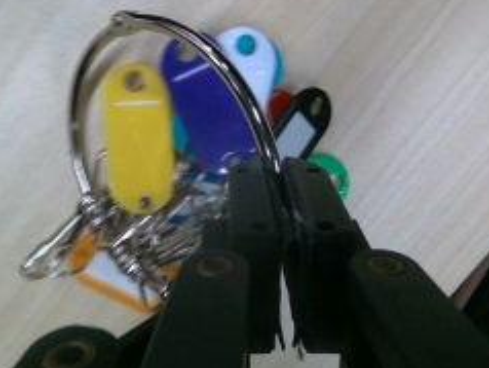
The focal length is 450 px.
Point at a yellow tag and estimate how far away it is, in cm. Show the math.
Location: (136, 103)
Edges: (132, 64), (144, 211)
Span in pixels = sqrt((144 - 132)^2 + (211 - 64)^2) = 147 px
Physical span ≈ 4.8 cm
Depth = focal length * physical span / span in pixels = 450 * 4.8 / 147 = 14.7 cm
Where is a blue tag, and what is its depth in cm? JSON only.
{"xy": [206, 105], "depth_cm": 13.3}
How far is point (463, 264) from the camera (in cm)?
18.7
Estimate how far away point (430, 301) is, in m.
0.063
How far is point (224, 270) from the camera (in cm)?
7.1
